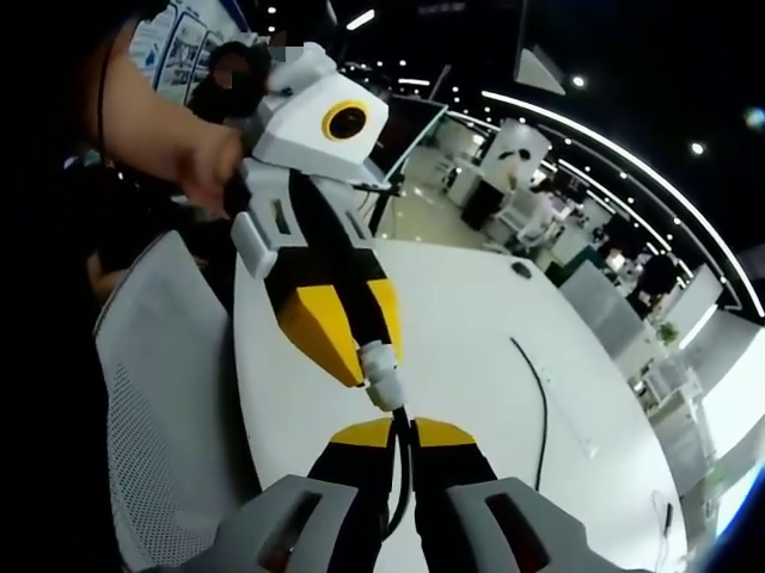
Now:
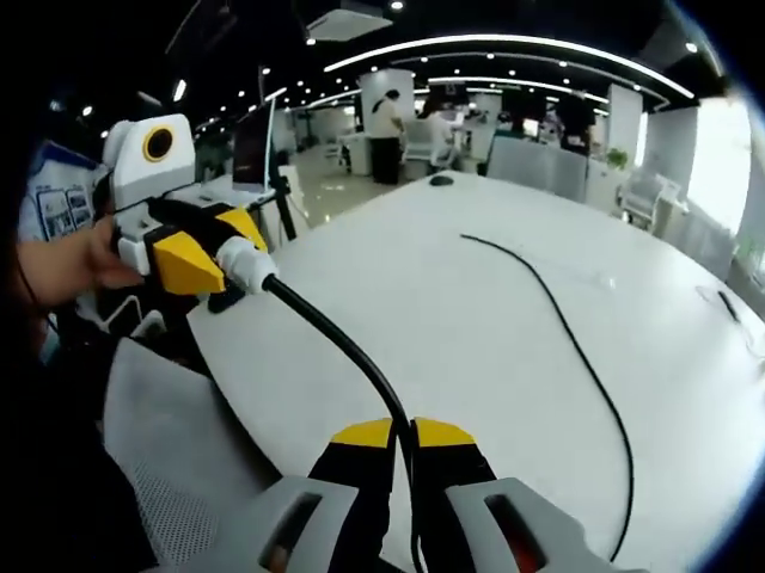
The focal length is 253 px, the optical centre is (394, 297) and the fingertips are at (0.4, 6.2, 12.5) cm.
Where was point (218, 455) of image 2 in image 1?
[196, 390]
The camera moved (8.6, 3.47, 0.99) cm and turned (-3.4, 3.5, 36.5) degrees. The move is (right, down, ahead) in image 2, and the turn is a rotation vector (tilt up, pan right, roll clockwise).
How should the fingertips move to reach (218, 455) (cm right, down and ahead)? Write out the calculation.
In image 1: (196, 390)
Lens distortion: too large to triangulate
Depth by eye ≈ 20.4 cm
Right of the camera ≈ -21.2 cm
Down from the camera ≈ 19.0 cm
From the fingertips = (right, down, depth) − fingertips = (-21.2, 19.0, 20.4) − (0.4, 6.2, 12.5) = (-21.6, 12.8, 7.9) cm
Between the fingers? no
